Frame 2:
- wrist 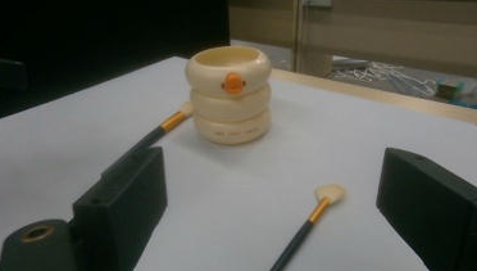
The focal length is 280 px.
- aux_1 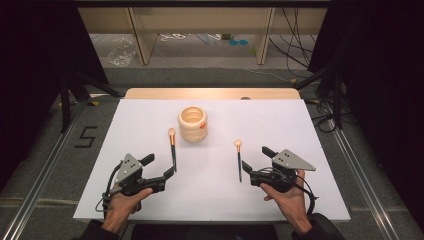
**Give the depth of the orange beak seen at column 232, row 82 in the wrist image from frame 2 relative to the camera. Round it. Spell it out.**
thirty centimetres

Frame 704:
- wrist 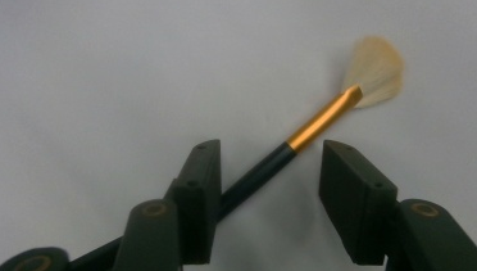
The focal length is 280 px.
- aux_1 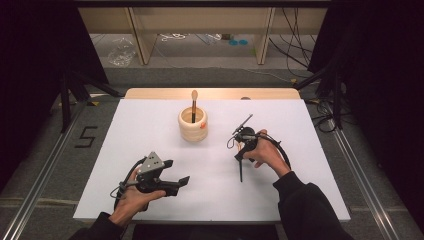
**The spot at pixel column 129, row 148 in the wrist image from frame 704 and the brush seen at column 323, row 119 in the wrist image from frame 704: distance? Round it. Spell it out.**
eight centimetres

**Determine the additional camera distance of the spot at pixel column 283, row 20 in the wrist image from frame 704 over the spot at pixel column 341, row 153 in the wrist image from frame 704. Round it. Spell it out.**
four centimetres

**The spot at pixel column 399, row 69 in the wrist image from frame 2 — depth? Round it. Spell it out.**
two hundred twenty-eight centimetres

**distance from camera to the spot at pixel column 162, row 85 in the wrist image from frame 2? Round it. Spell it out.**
fifty-three centimetres

